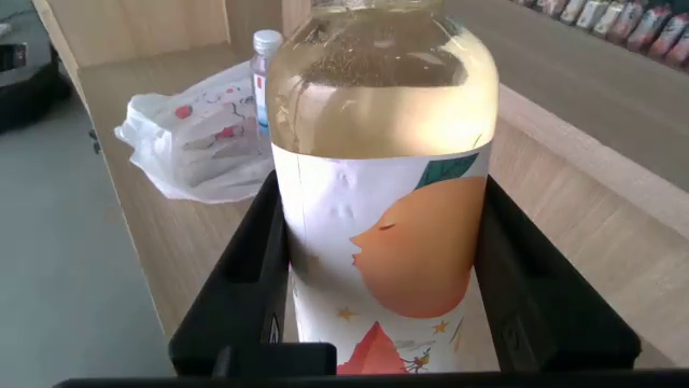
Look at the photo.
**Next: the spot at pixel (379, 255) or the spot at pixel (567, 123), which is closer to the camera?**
the spot at pixel (379, 255)

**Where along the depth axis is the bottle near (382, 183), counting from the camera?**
82 mm

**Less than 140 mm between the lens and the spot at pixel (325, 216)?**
yes

